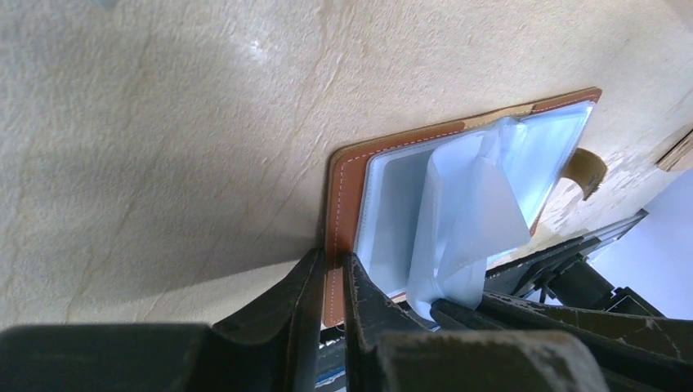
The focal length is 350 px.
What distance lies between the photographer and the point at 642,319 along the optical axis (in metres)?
0.12

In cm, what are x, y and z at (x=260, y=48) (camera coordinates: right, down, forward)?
(-2.1, -3.4, 7.9)

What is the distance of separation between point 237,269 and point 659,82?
10.94 inches

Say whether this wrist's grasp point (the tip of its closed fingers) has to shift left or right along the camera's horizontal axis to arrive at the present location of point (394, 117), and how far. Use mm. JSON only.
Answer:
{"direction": "right", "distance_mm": 22}

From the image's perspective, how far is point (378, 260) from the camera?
16.3cm

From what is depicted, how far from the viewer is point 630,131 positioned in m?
0.27

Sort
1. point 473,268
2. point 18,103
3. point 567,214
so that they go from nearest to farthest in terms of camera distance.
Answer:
point 18,103
point 473,268
point 567,214

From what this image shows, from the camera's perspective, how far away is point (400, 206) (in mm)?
147

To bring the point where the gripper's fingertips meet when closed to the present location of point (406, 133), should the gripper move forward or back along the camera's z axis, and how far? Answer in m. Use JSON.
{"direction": "back", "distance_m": 0.023}

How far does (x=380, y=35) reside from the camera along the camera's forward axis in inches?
3.66

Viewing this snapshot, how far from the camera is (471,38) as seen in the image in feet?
0.36

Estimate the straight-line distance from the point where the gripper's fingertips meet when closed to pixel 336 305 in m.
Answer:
0.03

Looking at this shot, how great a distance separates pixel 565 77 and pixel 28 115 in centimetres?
18.8

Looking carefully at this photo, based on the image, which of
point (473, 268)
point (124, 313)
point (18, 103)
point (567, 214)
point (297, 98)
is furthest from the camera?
point (567, 214)

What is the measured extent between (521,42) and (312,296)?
11.3 cm

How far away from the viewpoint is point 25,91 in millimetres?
63

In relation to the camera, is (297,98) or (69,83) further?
(297,98)

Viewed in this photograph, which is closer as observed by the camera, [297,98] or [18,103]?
[18,103]

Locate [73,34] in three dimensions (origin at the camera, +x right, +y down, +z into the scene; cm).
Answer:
(-4.9, -2.9, 6.1)

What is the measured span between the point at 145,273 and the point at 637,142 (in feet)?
1.21

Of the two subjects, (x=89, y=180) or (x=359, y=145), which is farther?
(x=359, y=145)

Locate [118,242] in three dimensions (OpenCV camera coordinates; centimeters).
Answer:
(-6.4, 1.2, 9.6)

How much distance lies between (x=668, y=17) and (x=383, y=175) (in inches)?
6.52

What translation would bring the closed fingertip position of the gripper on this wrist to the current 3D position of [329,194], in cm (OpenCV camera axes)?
(0.0, -2.6, -2.4)

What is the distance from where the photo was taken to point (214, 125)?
0.283 ft

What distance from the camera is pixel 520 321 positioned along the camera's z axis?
0.459ft

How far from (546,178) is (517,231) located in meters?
0.08
